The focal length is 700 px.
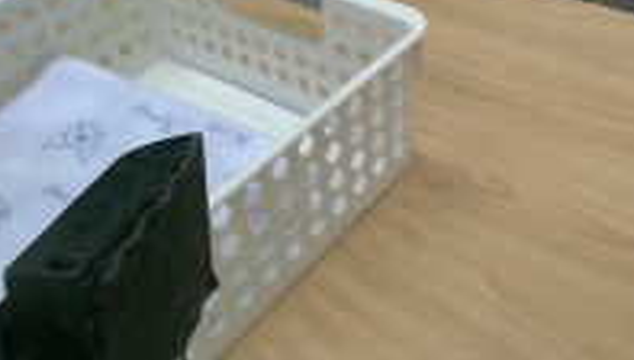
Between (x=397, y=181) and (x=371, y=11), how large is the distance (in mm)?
85

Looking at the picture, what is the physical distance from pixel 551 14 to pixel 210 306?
0.301 meters

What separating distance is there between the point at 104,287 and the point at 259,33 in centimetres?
32.4

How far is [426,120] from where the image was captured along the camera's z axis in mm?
378

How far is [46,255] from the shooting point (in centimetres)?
7.0

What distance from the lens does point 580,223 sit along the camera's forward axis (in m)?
0.310

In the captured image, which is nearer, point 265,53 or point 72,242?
point 72,242

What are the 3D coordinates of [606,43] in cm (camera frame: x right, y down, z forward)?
(17.7, -8.3, 40.7)

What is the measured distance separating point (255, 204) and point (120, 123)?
5.08 inches

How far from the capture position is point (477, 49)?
42.1 centimetres

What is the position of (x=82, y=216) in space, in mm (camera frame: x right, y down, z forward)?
(-25, 4, 77)

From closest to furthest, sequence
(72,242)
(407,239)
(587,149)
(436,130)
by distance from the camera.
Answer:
(72,242) < (407,239) < (587,149) < (436,130)

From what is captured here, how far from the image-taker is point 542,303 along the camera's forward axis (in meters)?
0.283

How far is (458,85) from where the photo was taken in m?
0.396

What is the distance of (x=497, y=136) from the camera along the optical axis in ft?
1.180

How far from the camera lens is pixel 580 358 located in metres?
0.262

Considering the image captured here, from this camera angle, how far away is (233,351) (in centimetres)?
28.9

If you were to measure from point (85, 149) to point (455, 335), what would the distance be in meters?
0.195

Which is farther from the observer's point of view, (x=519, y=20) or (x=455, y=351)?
(x=519, y=20)

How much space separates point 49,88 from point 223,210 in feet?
0.597

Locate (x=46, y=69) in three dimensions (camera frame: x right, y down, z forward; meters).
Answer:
(-0.144, -0.060, 0.388)

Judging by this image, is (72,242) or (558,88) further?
(558,88)

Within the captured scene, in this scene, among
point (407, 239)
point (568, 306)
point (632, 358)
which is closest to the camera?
point (632, 358)
